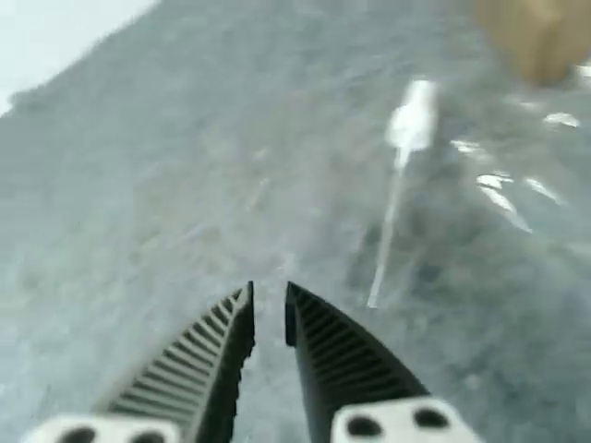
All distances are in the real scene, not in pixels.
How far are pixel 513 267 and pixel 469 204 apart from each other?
3.8 cm

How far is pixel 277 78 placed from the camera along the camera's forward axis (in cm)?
29.5

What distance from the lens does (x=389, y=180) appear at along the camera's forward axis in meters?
0.24

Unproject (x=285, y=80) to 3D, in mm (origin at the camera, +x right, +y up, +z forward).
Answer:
(-6, 101, 292)

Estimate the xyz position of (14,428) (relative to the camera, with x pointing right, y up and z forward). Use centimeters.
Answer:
(-18.9, -13.8, 27.9)

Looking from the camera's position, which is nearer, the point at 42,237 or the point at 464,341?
the point at 464,341

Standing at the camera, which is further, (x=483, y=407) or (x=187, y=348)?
(x=483, y=407)

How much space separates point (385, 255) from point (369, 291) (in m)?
0.02

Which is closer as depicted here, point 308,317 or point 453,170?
point 308,317

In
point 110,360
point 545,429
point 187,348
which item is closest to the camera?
point 187,348

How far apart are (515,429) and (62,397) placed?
10.40 inches

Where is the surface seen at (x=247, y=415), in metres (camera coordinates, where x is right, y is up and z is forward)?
(-0.025, -0.102, 0.223)

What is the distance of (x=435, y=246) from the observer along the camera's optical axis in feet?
0.71

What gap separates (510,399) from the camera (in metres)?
0.19

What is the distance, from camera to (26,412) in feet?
0.91

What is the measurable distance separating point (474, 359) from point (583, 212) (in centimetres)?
8.5

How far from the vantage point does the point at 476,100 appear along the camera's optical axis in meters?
0.23

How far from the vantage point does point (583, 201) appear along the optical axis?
0.20m

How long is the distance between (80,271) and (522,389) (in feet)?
0.94

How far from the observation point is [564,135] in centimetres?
20.9

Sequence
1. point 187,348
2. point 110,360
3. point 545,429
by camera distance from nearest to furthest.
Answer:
1. point 187,348
2. point 545,429
3. point 110,360

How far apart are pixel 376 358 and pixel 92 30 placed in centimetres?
43.6

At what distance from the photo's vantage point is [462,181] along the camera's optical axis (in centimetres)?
22.1
